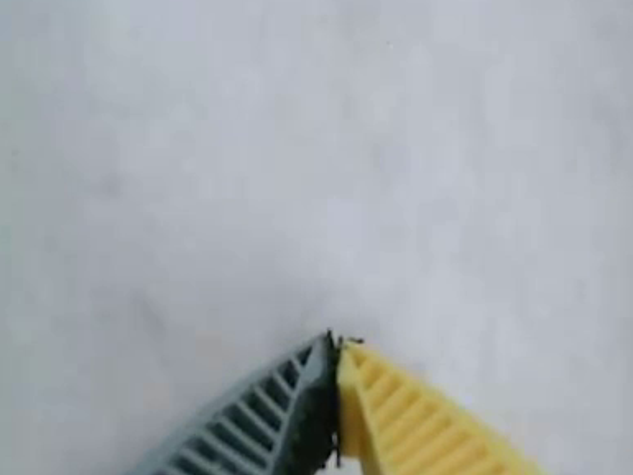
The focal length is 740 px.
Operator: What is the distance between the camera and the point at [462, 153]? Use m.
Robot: 0.139m
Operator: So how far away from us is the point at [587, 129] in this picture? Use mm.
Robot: 137mm
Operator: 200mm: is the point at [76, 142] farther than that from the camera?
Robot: no
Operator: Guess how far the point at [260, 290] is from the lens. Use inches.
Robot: 5.6in
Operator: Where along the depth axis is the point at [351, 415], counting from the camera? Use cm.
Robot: 11.2cm
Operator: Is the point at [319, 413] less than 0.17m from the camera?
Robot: yes
